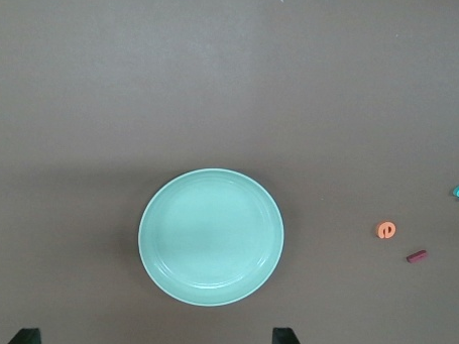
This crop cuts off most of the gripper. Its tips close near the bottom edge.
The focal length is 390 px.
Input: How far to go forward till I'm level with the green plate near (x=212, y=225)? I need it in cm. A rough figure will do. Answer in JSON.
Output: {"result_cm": 38}
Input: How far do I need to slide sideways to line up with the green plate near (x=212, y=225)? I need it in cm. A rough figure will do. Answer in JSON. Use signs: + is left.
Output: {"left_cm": -5}
